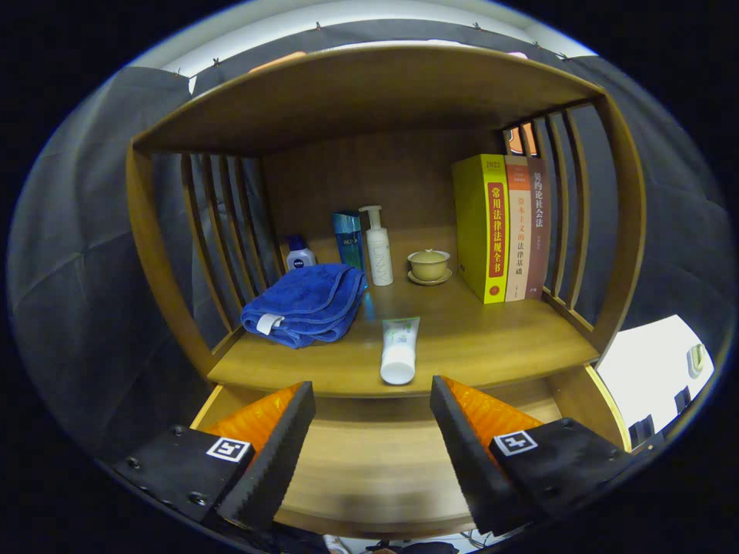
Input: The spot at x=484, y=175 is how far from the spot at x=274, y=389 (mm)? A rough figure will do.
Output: 435 mm
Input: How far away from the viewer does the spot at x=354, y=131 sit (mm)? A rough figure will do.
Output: 404 mm
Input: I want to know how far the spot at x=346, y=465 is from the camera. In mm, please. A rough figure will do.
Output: 251 mm
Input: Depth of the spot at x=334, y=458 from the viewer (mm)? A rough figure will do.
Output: 262 mm
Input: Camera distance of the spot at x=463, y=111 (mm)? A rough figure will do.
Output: 294 mm
